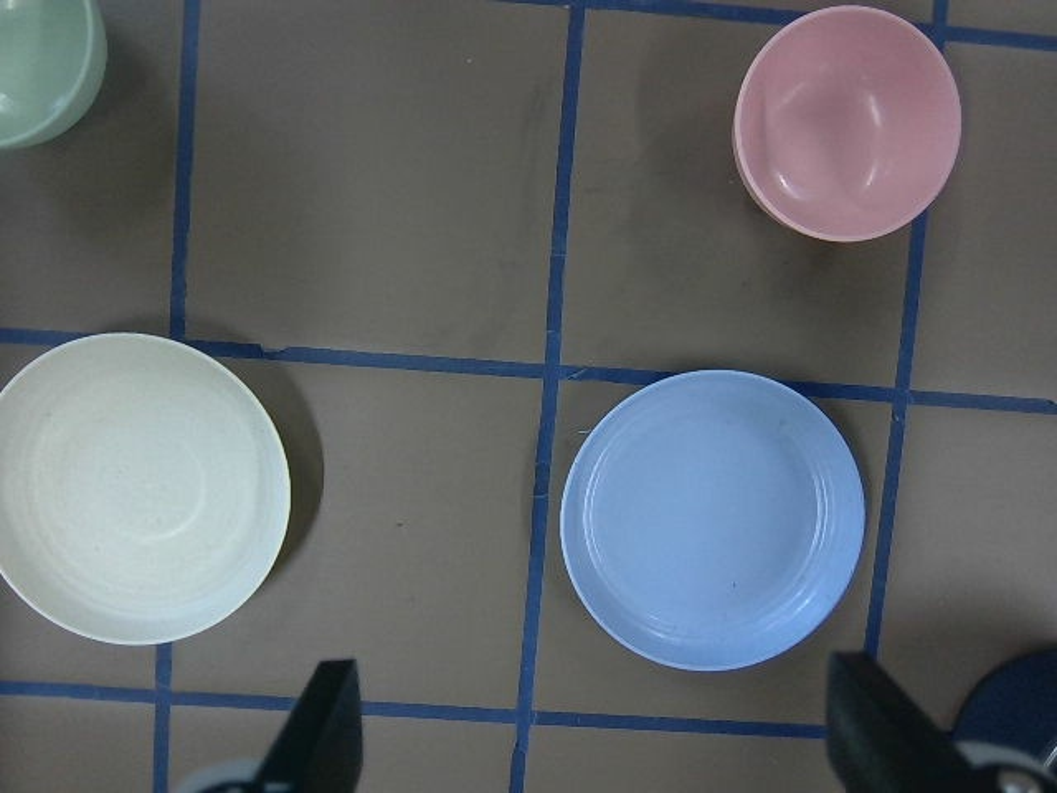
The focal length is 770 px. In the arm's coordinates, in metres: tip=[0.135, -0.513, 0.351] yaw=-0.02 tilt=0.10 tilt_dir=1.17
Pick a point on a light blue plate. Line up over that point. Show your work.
Light blue plate: pixel (710, 519)
Where the gripper would land: (533, 470)
Error right in the picture ≈ 0.121 m
Error up in the picture ≈ -0.037 m
Picture right, in the arm's axes = (cos(yaw), sin(yaw)) = (cos(-0.02), sin(-0.02)) = (1.000, -0.020)
Picture up, in the arm's axes = (-sin(yaw), cos(yaw)) = (0.020, 1.000)
Move = error right × picture right + error up × picture up = 0.121 × (1.000, -0.020) + (-0.037) × (0.020, 1.000) = (0.120, -0.039) m
Target = tip + move = (0.135, -0.513) + (0.120, -0.039) = (0.255, -0.552) m
Distance to move = √(0.120² + (-0.039)²) = 0.126 m
Lined up to begin with (within 0.02 m)? 0.126 ≥ 0.02, so no
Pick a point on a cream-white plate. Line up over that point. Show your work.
Cream-white plate: pixel (136, 488)
Where the gripper would land: (533, 470)
Error right in the picture ≈ -0.260 m
Error up in the picture ≈ -0.004 m
Picture right, in the arm's axes = (cos(yaw), sin(yaw)) = (cos(-0.02), sin(-0.02)) = (1.000, -0.020)
Picture up, in the arm's axes = (-sin(yaw), cos(yaw)) = (0.020, 1.000)
Move = error right × picture right + error up × picture up = -0.260 × (1.000, -0.020) + (-0.004) × (0.020, 1.000) = (-0.260, 0.001) m
Target = tip + move = (0.135, -0.513) + (-0.260, 0.001) = (-0.125, -0.512) m
Distance to move = √((-0.260)² + 0.001²) = 0.260 m
Lined up to begin with (within 0.02 m)? 0.260 ≥ 0.02, so no
